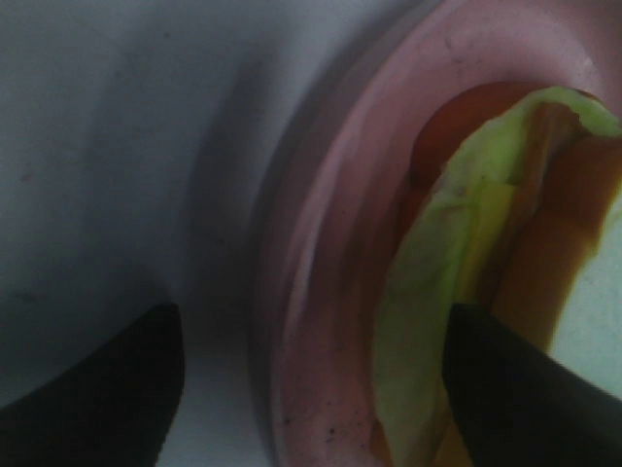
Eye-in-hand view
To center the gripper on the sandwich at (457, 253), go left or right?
right
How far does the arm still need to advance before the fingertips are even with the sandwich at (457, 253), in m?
0.027 m
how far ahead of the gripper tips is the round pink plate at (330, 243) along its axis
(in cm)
3.0 cm
